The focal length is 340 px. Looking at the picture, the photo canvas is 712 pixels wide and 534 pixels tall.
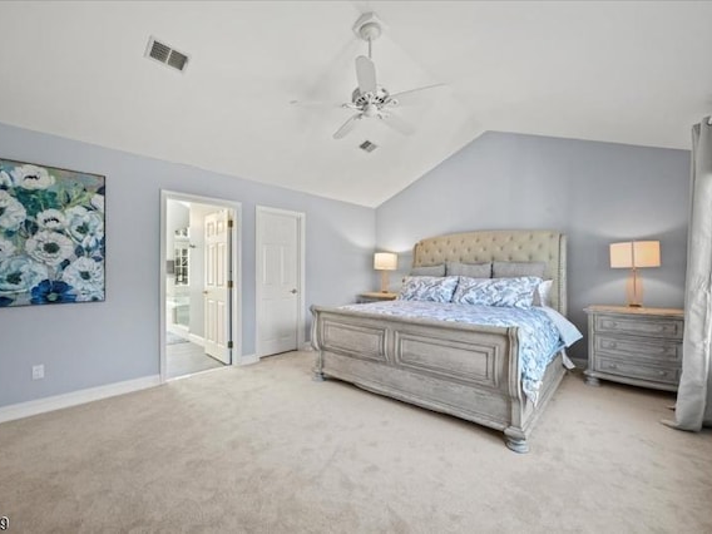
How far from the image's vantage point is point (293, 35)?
263 centimetres

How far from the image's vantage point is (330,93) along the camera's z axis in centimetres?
336

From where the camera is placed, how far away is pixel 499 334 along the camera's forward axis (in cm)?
251

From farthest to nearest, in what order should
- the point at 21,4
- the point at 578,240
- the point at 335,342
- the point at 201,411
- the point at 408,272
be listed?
the point at 408,272 > the point at 578,240 > the point at 335,342 > the point at 201,411 > the point at 21,4

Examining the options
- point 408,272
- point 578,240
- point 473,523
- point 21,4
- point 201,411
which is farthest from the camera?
point 408,272

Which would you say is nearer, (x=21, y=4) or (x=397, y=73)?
(x=21, y=4)

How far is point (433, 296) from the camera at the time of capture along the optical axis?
4334mm

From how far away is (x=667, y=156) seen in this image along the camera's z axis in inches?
150

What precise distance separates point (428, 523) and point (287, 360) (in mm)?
3163

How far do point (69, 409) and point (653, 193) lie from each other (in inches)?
247

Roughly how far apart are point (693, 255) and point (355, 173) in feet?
12.2

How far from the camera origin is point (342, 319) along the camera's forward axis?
355 centimetres

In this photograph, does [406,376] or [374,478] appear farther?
[406,376]

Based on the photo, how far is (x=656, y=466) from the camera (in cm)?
221

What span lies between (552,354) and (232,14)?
12.4 feet

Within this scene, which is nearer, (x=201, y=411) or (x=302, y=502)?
(x=302, y=502)

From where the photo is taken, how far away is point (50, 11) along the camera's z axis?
2092 mm

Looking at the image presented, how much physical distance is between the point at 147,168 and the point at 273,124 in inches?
55.6

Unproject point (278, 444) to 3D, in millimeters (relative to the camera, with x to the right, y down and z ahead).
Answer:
(-554, 1265, 2396)

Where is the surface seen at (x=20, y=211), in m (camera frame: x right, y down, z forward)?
(-2.80, -0.47, 2.71)

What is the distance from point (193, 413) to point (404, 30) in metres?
3.59

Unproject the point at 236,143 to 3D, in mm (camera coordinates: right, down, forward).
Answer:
(-1345, -1380, 3737)

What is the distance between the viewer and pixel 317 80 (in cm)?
315
